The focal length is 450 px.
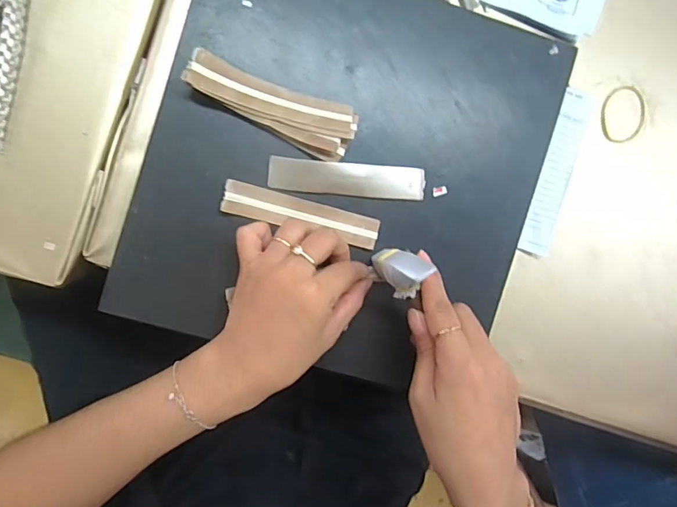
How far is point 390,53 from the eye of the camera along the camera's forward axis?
1.162 ft

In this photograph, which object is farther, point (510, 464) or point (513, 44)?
point (513, 44)

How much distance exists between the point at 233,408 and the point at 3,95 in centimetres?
28.4

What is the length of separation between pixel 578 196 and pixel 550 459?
1.419ft

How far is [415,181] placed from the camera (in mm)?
360

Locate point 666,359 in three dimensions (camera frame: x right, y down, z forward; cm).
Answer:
(30.2, 9.8, 43.5)

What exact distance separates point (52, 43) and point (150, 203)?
14.0 centimetres

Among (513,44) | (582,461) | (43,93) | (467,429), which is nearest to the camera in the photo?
(467,429)

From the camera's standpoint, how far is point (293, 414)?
481mm

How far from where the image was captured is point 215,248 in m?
0.344

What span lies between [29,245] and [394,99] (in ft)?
0.994

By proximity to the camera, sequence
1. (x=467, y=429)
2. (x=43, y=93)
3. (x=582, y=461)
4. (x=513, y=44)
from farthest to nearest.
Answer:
(x=582, y=461) > (x=513, y=44) > (x=43, y=93) > (x=467, y=429)

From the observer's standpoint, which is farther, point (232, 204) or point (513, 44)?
point (513, 44)

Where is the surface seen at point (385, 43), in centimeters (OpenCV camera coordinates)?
(3.6, -16.2, 35.3)

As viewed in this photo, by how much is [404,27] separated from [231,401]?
30.4cm

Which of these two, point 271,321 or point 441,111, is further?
point 441,111

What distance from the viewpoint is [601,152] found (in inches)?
15.93

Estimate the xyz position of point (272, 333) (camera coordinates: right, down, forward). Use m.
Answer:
(-0.042, 0.050, 0.283)

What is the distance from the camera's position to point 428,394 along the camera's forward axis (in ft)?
0.968

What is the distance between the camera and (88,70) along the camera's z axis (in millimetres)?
335

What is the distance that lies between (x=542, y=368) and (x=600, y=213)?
0.146 meters

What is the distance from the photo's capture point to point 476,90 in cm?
36.7

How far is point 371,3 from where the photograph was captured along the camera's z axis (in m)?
0.350
